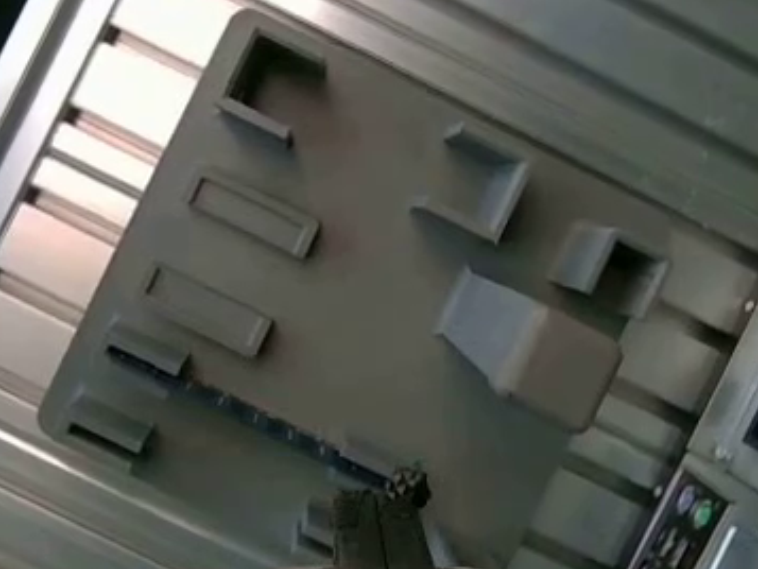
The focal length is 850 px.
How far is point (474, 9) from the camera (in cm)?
37.7
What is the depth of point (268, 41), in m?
0.339
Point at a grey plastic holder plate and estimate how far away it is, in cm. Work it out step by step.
Position in the image: (321, 200)
Edge pixels: (272, 501), (465, 108)
Span in pixels = sqrt((465 - 272)^2 + (501 - 108)^2) = 438 px
True span: about 19.2 cm
Depth = focal length * true span / span in pixels = 850 * 19.2 / 438 = 37.3 cm
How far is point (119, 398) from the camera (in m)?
0.367
